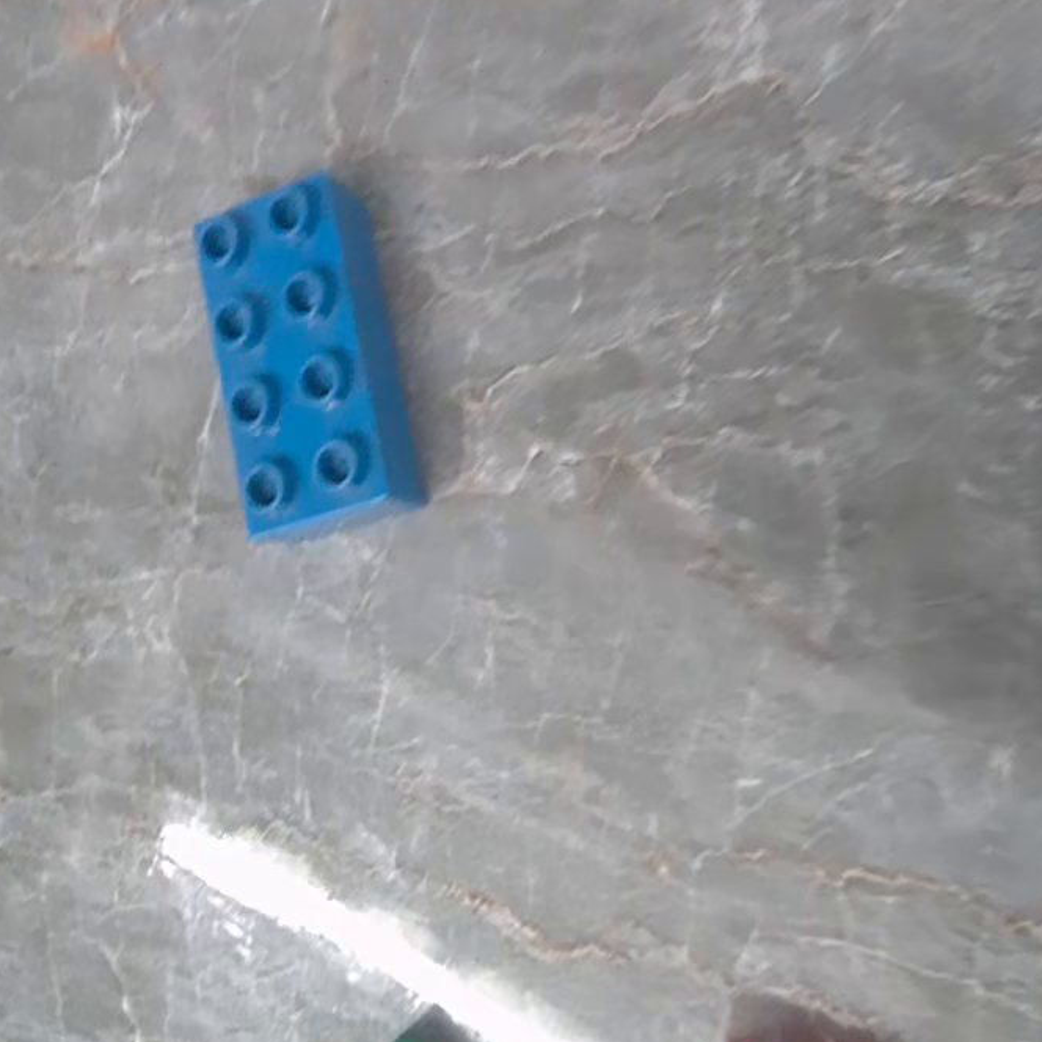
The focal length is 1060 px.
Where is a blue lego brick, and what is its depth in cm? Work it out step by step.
Position in the image: (283, 256)
Opposite edges: (270, 193), (338, 525)
Size in the image = √((338 - 270)² + (525 - 193)²) = 339 px
Actual size ≈ 6.3 cm
Distance from the camera = focal length × actual size / size in the image = 1060 × 6.3 / 339 = 19.7 cm
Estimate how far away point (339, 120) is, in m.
0.230
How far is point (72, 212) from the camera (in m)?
0.253
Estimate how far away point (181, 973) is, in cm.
23.6
